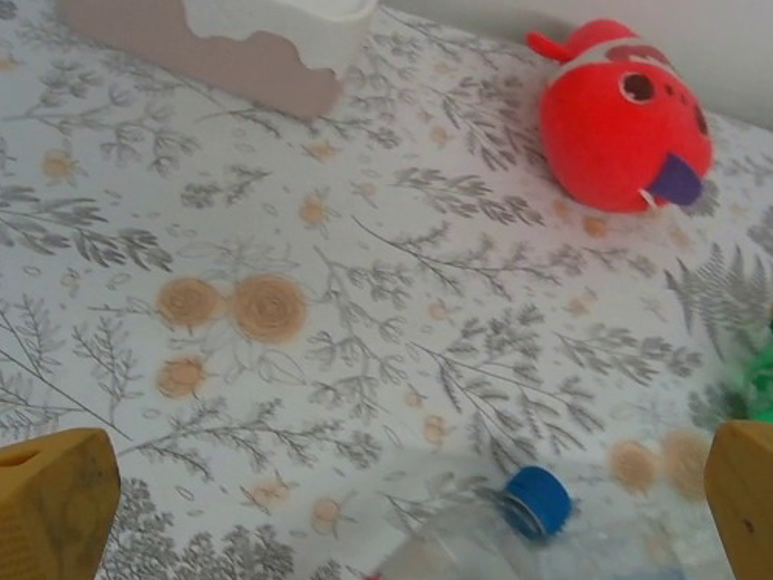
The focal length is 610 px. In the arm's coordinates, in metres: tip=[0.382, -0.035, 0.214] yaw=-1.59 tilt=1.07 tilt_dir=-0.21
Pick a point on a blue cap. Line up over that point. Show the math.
Blue cap: pixel (540, 506)
Going straight down, the gripper lands at: (257, 575)
Error right in the image ≈ 0.118 m
Error up in the image ≈ 0.026 m
Image right, in the arm's axes = (cos(yaw), sin(yaw)) = (cos(-1.59), sin(-1.59)) = (-0.019, -1.000)
Image up, in the arm's axes = (-sin(yaw), cos(yaw)) = (1.000, -0.019)
Move = error right · image right + error up · image up = 0.118 · (-0.019, -1.000) + 0.026 · (1.000, -0.019) = (0.024, -0.118) m
New position = tip + move = (0.382, -0.035) + (0.024, -0.118) = (0.406, -0.153) m
Distance to move = √(0.024² + (-0.118)²) = 0.120 m
Lined up before moving (within 0.02 m)? 0.120 ≥ 0.02, so no
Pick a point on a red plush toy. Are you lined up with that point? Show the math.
Red plush toy: pixel (626, 139)
Going straight down, the gripper lands at: (257, 575)
Error right in the image ≈ 0.182 m
Error up in the image ≈ 0.226 m
Image right, in the arm's axes = (cos(yaw), sin(yaw)) = (cos(-1.59), sin(-1.59)) = (-0.019, -1.000)
Image up, in the arm's axes = (-sin(yaw), cos(yaw)) = (1.000, -0.019)
Move = error right · image right + error up · image up = 0.182 · (-0.019, -1.000) + 0.226 · (1.000, -0.019) = (0.223, -0.186) m
New position = tip + move = (0.382, -0.035) + (0.223, -0.186) = (0.605, -0.221) m
Distance to move = √(0.223² + (-0.186)²) = 0.290 m
Lined up (within 0.02 m)? 0.290 ≥ 0.02, so no
